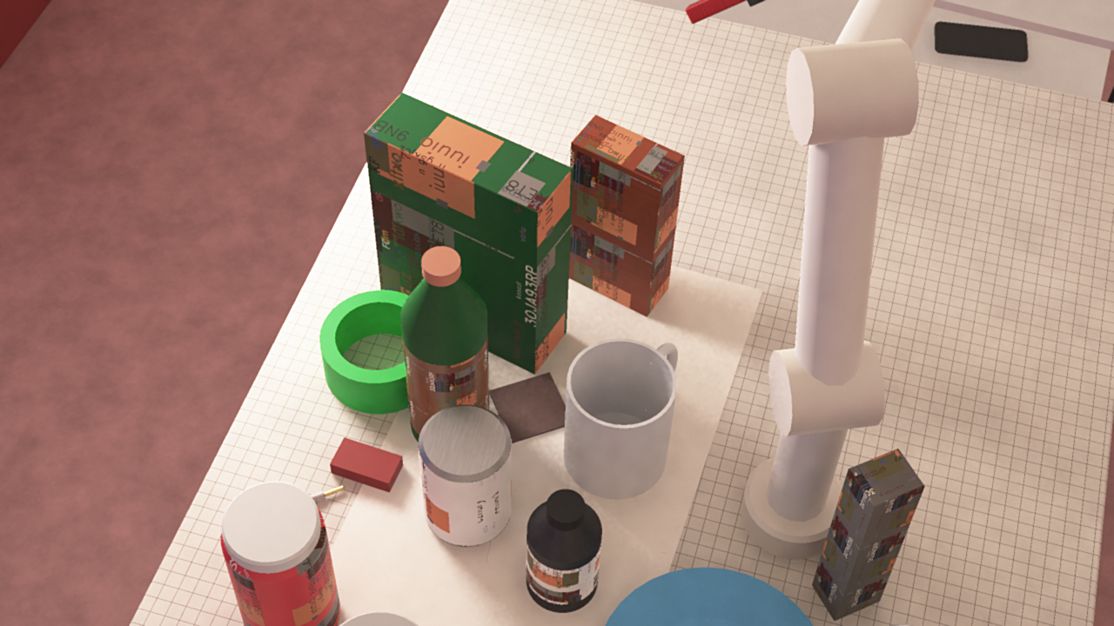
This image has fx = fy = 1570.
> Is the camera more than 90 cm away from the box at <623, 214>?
Yes
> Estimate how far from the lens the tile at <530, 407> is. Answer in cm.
140 cm
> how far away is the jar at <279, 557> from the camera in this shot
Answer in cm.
114 cm
